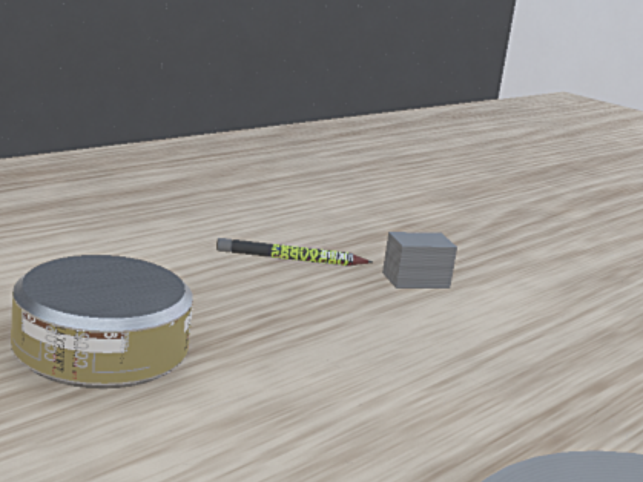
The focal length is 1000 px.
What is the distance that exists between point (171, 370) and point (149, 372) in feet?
0.048

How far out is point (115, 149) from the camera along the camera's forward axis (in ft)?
2.712

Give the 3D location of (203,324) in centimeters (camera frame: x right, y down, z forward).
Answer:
(-6.3, 4.4, 53.1)

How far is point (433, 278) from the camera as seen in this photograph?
0.619 m

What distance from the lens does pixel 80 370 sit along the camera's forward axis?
44.6 centimetres

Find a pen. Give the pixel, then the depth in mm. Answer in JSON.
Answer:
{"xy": [289, 252], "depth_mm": 633}

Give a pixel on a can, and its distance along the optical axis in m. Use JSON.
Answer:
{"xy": [100, 321], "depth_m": 0.442}

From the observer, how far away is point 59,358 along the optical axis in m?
0.445

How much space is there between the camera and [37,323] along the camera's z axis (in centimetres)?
44.5

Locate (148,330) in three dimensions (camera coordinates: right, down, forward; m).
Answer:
(-0.078, 0.040, 0.450)

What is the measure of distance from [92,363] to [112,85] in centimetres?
55.3

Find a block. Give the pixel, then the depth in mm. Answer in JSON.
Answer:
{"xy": [419, 260], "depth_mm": 612}

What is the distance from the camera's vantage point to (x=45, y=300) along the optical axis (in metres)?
0.452

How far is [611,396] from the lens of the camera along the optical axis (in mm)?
514

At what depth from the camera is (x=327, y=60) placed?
116.5 centimetres
